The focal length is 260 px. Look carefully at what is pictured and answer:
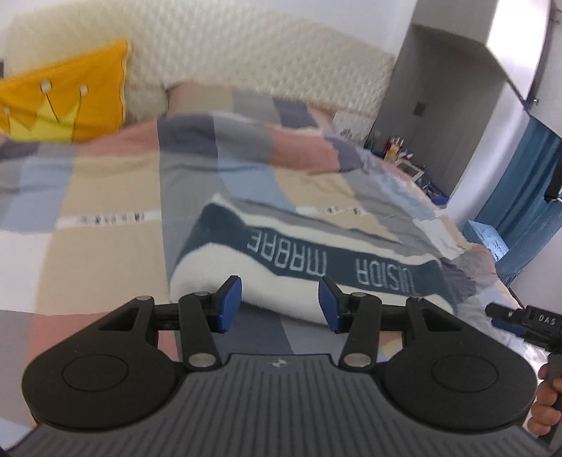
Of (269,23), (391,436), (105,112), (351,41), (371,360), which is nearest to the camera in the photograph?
(391,436)

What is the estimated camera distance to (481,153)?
1172 millimetres

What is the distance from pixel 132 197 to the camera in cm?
52.8

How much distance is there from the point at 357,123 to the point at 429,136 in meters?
0.55

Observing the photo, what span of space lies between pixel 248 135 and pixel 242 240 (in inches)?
17.97

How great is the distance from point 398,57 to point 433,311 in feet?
4.82

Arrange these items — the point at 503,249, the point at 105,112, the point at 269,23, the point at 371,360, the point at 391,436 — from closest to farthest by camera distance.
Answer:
the point at 391,436 < the point at 371,360 < the point at 105,112 < the point at 269,23 < the point at 503,249

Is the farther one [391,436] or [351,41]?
[351,41]

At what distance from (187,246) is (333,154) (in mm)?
643

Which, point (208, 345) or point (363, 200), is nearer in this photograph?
point (208, 345)

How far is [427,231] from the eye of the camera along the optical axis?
762 millimetres

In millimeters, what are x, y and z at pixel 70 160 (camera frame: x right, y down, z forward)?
(-567, -165, 523)

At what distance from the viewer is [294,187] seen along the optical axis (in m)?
0.76

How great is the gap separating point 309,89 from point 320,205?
2.061ft

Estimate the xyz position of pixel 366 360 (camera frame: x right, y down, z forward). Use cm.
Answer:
(2.2, 3.7, 6.1)

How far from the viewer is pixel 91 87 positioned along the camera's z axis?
0.62 m

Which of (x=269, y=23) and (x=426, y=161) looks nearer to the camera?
(x=269, y=23)

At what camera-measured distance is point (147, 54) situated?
28.88 inches

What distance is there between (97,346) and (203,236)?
349 mm

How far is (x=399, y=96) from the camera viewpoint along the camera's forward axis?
1261mm

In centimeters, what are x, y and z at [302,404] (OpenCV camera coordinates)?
(0.4, 3.9, 4.7)

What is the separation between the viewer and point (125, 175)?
1.900 feet

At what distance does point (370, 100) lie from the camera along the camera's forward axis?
120.1 centimetres
